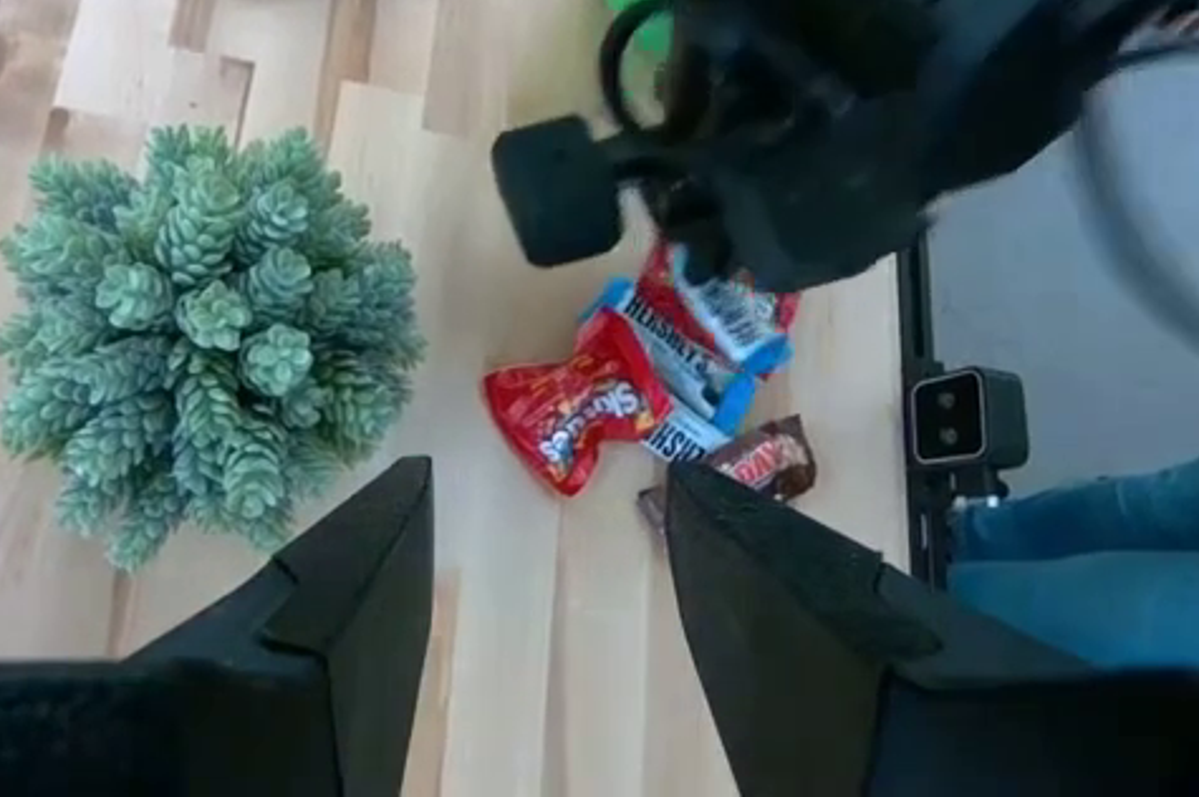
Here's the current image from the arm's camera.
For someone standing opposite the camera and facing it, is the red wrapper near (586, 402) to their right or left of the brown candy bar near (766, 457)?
right
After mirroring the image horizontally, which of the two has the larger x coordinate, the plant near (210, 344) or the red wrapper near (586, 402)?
the plant
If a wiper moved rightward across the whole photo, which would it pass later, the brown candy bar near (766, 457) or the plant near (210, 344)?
the brown candy bar
